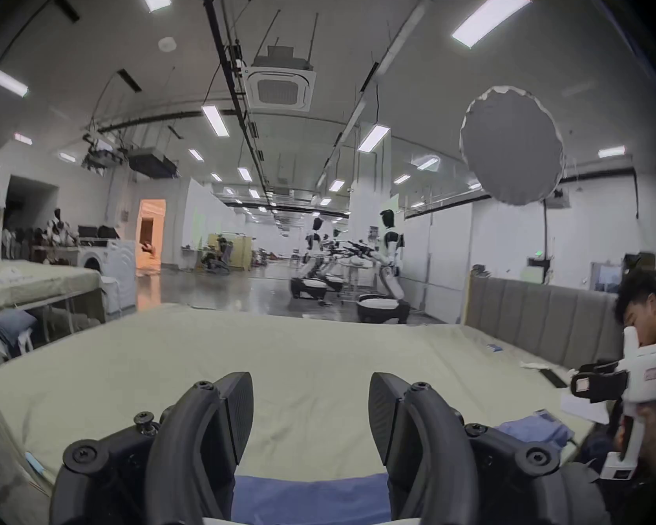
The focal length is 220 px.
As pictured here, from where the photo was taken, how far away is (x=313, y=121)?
632.1 centimetres

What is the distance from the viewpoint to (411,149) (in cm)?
731.6

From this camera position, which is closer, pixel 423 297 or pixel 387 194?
pixel 423 297

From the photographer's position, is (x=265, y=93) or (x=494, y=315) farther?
(x=265, y=93)

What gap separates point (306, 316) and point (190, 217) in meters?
6.01

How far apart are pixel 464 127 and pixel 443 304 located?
2.58 meters

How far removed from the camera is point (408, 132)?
6.34 meters

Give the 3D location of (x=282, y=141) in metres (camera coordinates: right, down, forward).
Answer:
(-1.672, -4.652, 7.674)

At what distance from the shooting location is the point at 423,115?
523.0 cm

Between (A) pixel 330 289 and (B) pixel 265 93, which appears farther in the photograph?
(A) pixel 330 289

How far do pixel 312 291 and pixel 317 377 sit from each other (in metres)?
3.51

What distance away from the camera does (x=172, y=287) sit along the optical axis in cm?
388.6

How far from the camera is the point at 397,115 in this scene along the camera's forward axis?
554.2 cm

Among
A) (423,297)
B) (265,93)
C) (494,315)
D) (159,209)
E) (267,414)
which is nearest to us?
(267,414)

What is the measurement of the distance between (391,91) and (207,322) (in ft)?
20.58

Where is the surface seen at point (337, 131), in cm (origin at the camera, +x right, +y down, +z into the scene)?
(37.1, -447.1, 680.8)

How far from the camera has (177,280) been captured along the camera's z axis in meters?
4.67

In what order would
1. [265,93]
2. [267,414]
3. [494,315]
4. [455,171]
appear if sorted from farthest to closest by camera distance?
1. [455,171]
2. [265,93]
3. [494,315]
4. [267,414]

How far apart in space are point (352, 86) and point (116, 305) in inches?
250.78

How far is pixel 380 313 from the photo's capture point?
8.940ft

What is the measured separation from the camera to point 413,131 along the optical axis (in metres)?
6.21

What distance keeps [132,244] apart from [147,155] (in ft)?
14.76

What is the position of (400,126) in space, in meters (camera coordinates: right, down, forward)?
(2.357, -4.330, 6.086)
